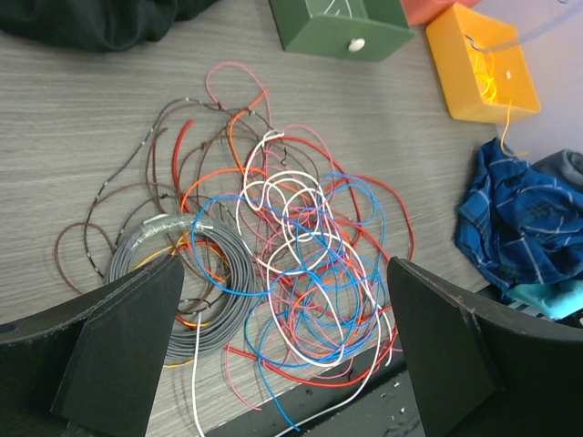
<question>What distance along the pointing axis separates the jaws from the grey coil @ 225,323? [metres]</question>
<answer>0.045 m</answer>
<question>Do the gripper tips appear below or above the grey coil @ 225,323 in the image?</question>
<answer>above</answer>
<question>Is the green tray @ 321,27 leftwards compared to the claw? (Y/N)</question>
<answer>N</answer>
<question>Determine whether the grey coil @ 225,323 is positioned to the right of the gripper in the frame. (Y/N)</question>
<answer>N</answer>
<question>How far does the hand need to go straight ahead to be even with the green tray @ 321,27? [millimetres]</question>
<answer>343 mm</answer>
